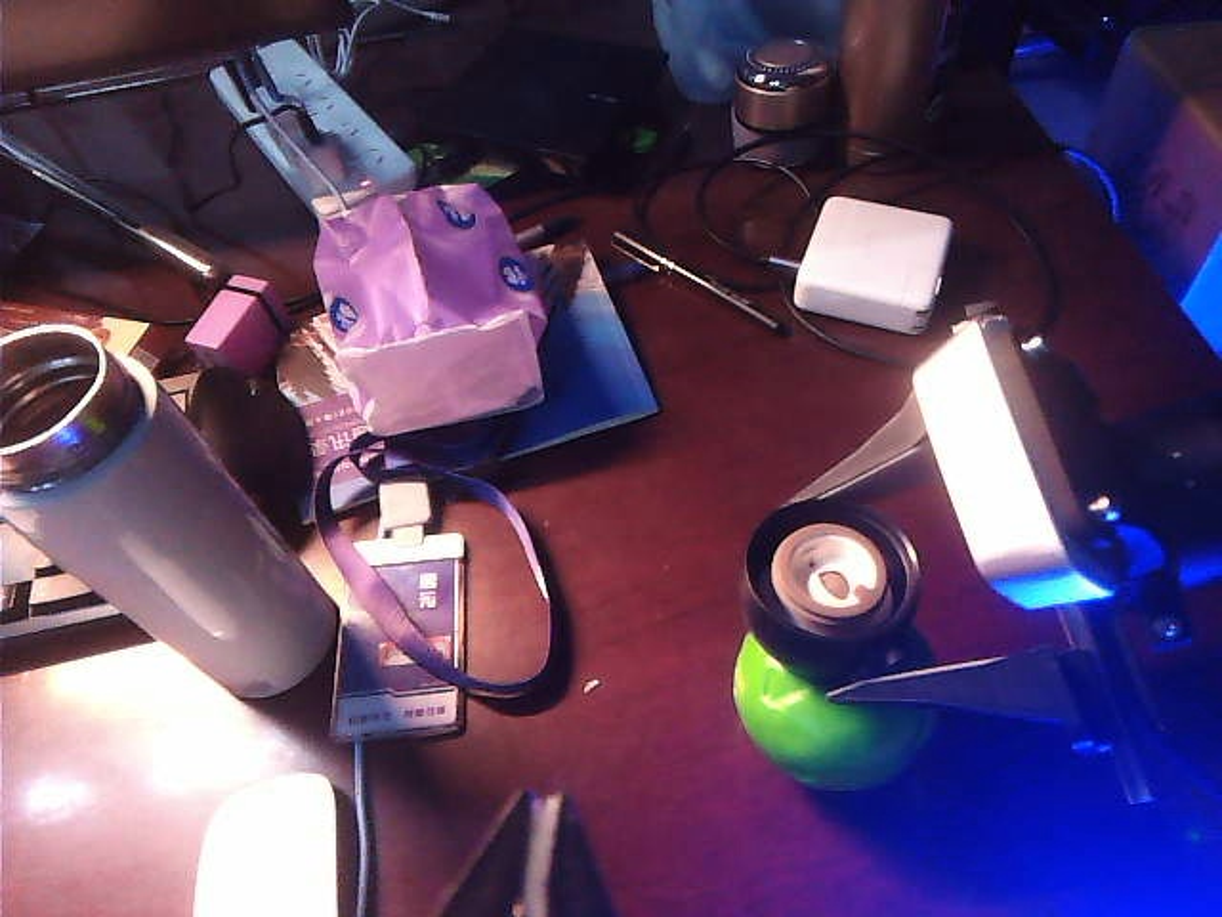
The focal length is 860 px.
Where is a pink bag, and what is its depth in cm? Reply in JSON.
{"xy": [430, 306], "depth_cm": 43.4}
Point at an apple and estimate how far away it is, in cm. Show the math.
Position in the image: (823, 736)
Edge pixels: (733, 688), (905, 767)
Size in pixels = √((905 - 733)² + (767 - 688)²) = 189 px
True size ≈ 7.2 cm
Depth = focal length × true size / size in pixels = 860 × 7.2 / 189 = 32.8 cm
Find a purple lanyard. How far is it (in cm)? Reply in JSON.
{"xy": [401, 642], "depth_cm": 42.1}
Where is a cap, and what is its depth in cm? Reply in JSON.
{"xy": [831, 572], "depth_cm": 32.0}
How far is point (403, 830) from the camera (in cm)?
38.2
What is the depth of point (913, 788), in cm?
37.4
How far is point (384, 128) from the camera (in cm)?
67.5
